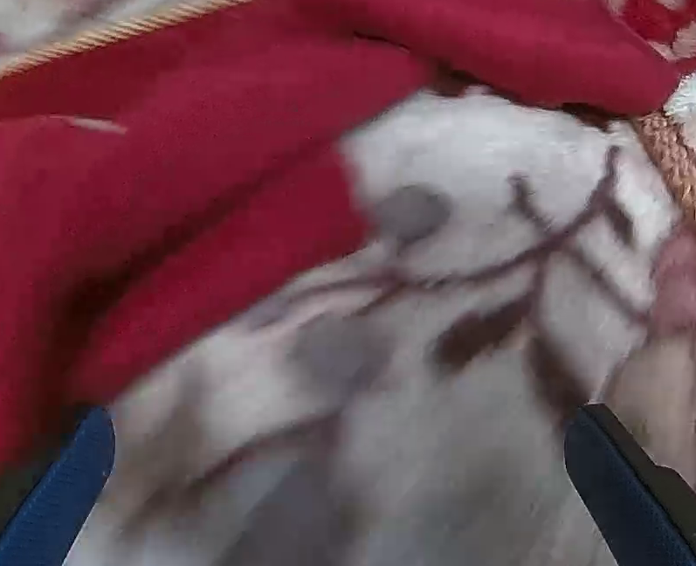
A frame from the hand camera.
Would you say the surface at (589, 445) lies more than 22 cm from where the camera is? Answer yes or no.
no
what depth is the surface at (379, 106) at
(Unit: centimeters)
19.6 cm
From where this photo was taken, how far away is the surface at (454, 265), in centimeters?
16.3 cm
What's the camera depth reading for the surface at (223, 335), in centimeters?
15.8 cm
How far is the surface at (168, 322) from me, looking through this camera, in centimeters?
15.4 cm
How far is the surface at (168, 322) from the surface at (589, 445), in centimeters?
11.8 cm
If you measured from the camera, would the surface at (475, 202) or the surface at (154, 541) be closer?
the surface at (154, 541)
